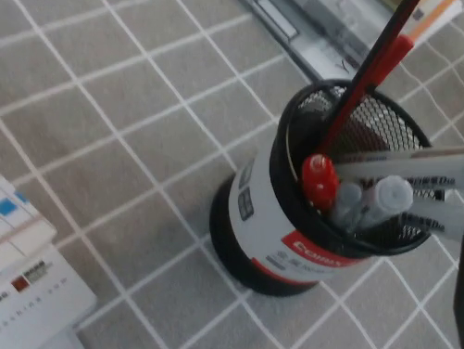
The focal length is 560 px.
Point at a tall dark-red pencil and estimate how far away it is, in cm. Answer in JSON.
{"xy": [394, 34], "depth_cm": 24.3}
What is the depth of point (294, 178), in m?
0.233
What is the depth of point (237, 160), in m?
0.345
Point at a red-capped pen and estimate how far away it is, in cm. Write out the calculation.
Pixel: (317, 180)
Opposite edges: (311, 155), (329, 210)
Span in pixels = √((329 - 311)² + (210 - 155)²) = 58 px
Actual span ≈ 2.4 cm
Distance = focal length · actual span / span in pixels = 560 · 2.4 / 58 = 23.2 cm
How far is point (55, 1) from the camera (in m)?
0.338
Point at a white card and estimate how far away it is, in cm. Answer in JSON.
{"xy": [28, 290], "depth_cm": 25.9}
